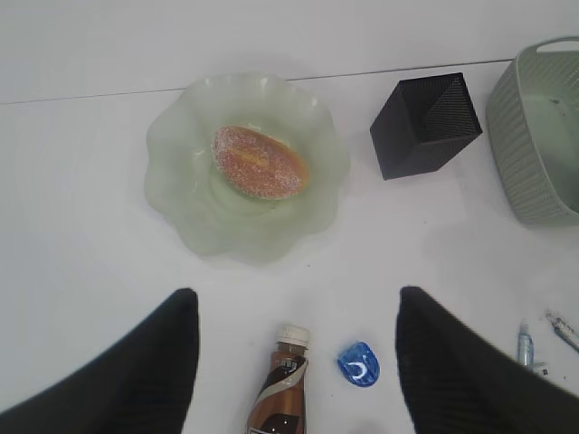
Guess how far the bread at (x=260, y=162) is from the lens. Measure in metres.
0.465
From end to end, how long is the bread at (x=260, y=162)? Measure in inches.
4.3
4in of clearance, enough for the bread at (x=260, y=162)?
yes
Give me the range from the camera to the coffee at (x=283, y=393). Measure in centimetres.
41.5
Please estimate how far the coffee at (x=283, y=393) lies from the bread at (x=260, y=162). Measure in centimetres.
22.7
